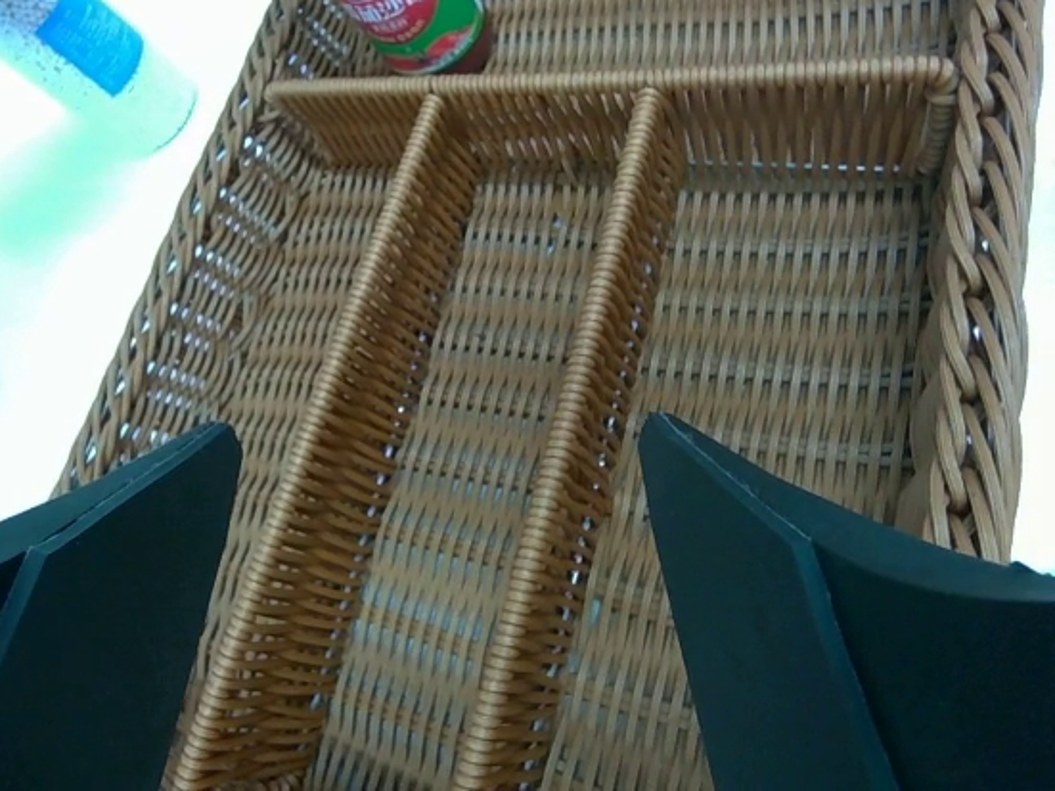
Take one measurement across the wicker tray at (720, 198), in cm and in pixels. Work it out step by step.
True span ≈ 29.4 cm
Opposite edges: (127, 330), (1023, 330)
Span in the image = 1023 - 127 = 896 px
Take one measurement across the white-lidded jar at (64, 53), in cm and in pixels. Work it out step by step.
True span ≈ 5.5 cm
Opposite edges: (41, 86), (103, 1)
Span in the image = √((103 - 41)² + (86 - 1)²) = 105 px
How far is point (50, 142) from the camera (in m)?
0.500
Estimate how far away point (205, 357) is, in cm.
32.3
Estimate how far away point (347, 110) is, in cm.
31.4
